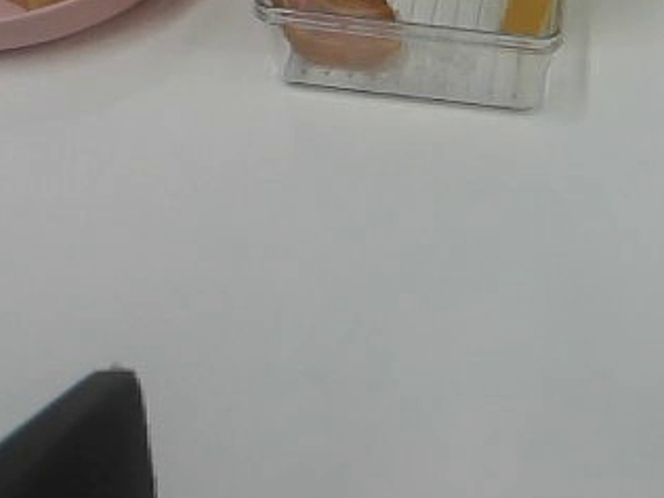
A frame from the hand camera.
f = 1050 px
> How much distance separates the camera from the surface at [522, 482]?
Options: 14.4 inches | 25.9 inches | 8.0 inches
14.4 inches
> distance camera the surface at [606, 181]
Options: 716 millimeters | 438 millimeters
438 millimeters
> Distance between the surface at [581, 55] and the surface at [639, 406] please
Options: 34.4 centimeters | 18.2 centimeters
18.2 centimeters
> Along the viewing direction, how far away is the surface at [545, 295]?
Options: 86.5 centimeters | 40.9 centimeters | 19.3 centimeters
40.9 centimeters
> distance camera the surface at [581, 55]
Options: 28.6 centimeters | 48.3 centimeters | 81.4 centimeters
48.3 centimeters
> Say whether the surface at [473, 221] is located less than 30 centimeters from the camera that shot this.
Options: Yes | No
No
